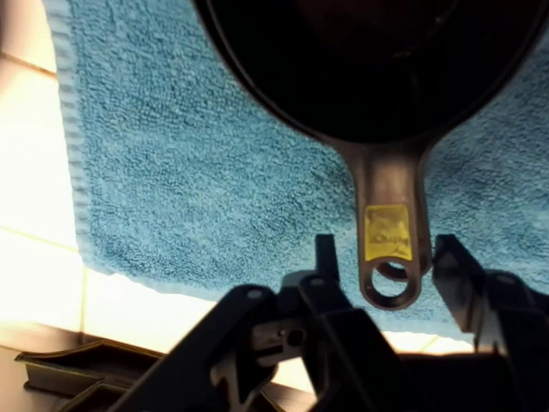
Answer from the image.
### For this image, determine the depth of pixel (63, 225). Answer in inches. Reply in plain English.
Pixel (63, 225) is at a depth of 9.5 inches.

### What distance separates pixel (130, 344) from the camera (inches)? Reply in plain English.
The distance between the lens and pixel (130, 344) is 12.5 inches.

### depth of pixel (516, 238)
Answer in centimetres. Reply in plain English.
Pixel (516, 238) sits 19.3 centimetres from the camera.

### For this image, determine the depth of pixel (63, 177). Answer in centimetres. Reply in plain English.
The z-distance from the camera to pixel (63, 177) is 21.7 centimetres.

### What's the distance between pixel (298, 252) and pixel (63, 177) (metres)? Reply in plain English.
The segment joining pixel (298, 252) and pixel (63, 177) has a length of 0.122 metres.

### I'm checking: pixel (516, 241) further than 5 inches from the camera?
yes

